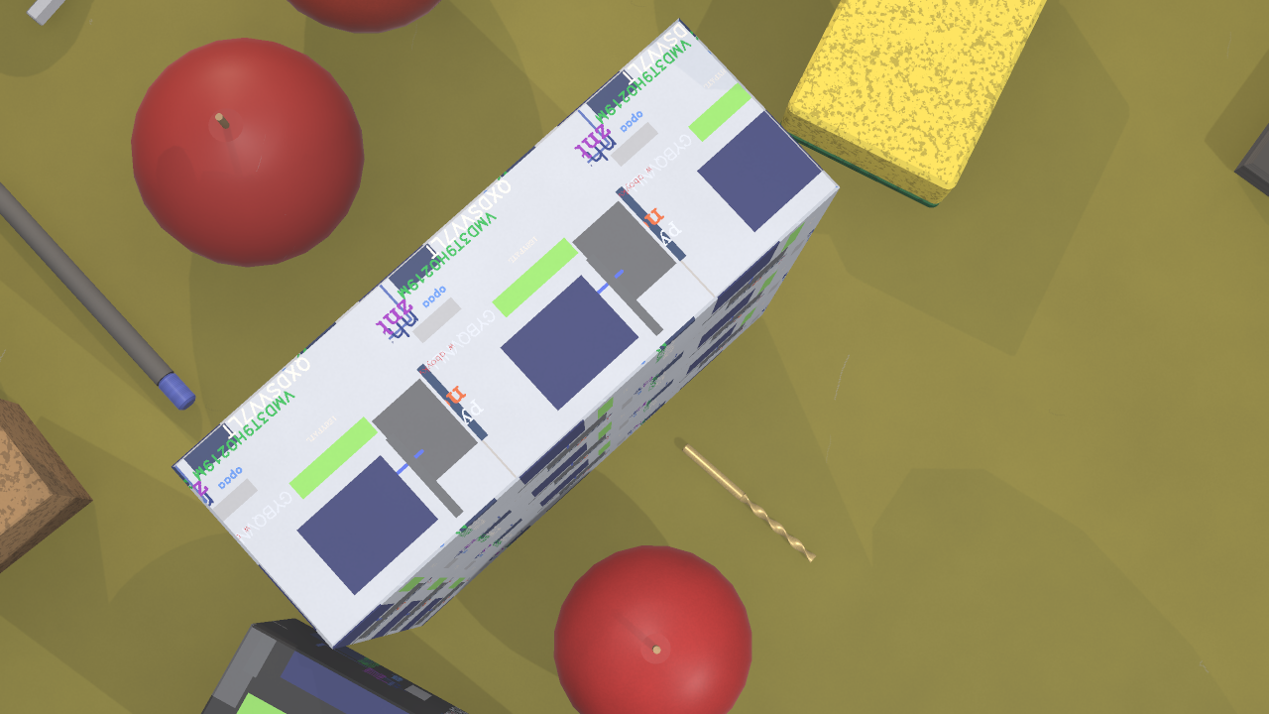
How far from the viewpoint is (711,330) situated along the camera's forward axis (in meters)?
0.498

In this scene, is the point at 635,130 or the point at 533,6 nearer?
the point at 635,130

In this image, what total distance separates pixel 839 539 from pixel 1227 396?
15.9 cm

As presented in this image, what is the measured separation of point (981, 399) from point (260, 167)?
27.9cm

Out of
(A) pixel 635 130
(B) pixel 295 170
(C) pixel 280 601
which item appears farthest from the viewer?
(C) pixel 280 601

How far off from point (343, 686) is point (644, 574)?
10.6cm

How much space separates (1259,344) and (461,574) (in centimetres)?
31.8

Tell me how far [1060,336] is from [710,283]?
257mm

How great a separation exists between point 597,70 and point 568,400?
0.847 ft

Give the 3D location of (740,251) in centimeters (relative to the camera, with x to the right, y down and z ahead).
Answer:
(2.7, -2.7, 42.3)

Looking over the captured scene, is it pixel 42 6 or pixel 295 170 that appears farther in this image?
pixel 42 6

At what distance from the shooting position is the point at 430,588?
1.615 ft

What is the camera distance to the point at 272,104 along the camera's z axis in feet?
1.857

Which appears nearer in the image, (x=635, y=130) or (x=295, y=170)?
(x=635, y=130)

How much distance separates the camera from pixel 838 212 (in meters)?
0.640

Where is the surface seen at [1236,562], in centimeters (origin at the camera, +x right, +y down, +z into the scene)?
(22.6, 7.7, 62.5)

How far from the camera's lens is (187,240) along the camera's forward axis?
0.583 meters

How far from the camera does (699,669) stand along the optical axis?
55.5cm

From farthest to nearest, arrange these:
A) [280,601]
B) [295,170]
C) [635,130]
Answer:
[280,601]
[295,170]
[635,130]

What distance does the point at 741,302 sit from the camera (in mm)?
497

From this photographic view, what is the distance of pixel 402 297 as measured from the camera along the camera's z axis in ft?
1.378

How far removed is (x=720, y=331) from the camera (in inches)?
20.92

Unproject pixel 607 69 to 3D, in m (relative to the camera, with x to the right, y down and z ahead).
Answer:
(-0.011, -0.111, 0.645)
